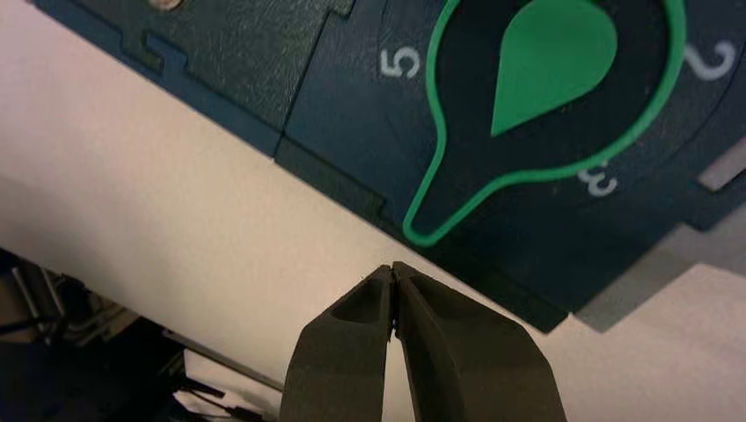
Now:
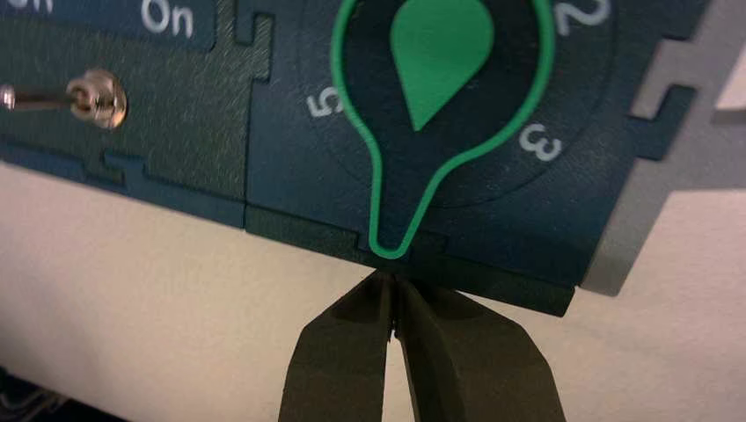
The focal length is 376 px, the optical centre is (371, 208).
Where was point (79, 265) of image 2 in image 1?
[160, 180]
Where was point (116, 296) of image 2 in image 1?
[195, 216]
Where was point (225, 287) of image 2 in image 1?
[315, 210]
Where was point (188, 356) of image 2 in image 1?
[266, 283]
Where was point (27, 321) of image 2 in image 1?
[105, 237]
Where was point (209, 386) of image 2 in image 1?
[284, 315]
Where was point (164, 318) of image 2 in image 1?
[244, 242]
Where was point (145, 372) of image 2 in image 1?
[219, 296]
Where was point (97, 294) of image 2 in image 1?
[175, 212]
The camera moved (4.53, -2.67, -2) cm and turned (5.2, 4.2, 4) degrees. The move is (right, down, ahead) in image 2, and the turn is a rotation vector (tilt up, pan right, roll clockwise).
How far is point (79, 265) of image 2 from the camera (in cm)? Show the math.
Same point in image 1: (160, 180)
Lens distortion: small
Corrected for the turn = (160, 180) rotated by (-5.2, -4.2, -4) degrees = (122, 230)
Parallax in x = 122 - 79 = 43 px
Pixels from centre = 122 - 371 = -249 px
Depth = (focal length * move right - pixels from centre * move ahead) / parallax = (376 * 4.53 - (-249) * (-2)) / 43 = (1703.28 - 498) / 43 = 1205.28 / 43 = 28.0 cm
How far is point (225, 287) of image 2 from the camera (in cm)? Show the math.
Same point in image 1: (315, 210)
Lens distortion: small
Corrected for the turn = (315, 210) rotated by (-5.2, -4.2, -4) degrees = (288, 249)
Parallax in x = 288 - 225 = 63 px
Pixels from centre = 288 - 371 = -83 px
Depth = (focal length * move right - pixels from centre * move ahead) / parallax = (376 * 4.53 - (-83) * (-2)) / 63 = (1703.28 - 166) / 63 = 1537.28 / 63 = 24.4 cm
